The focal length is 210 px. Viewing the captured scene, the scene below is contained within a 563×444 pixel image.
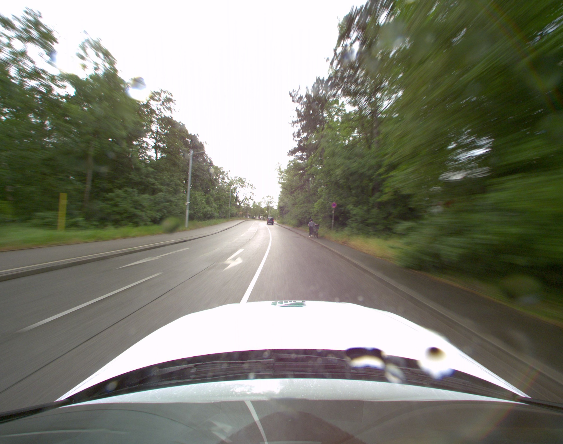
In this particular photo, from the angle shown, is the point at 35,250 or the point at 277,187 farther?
the point at 277,187

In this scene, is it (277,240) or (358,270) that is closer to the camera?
(358,270)

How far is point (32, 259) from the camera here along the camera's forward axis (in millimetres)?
6577

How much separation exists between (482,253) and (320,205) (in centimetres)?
1347

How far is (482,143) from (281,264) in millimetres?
5996

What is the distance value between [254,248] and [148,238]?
25.0ft

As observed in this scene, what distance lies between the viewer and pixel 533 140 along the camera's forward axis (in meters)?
2.96

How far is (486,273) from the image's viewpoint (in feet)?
16.5

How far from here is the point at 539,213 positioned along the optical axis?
2.55m

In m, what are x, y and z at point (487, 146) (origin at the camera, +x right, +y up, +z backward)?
(3.48, 1.26, -3.64)

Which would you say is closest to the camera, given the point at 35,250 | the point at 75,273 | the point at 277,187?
the point at 75,273

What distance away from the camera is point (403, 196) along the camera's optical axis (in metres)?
13.6

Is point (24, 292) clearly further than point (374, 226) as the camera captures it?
No

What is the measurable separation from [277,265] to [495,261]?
564 cm

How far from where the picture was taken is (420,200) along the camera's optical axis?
597 centimetres

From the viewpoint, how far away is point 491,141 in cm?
419

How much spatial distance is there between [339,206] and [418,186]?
12734mm

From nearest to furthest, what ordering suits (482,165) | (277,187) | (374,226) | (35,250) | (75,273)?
(482,165)
(75,273)
(35,250)
(374,226)
(277,187)

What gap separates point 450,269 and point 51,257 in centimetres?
1210

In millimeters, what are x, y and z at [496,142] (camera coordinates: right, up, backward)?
(3658, 1341, -3656)

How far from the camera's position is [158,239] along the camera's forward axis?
1394 centimetres

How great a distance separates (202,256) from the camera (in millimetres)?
9049

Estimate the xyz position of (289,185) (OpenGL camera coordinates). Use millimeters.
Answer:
(899, 7597, -46425)
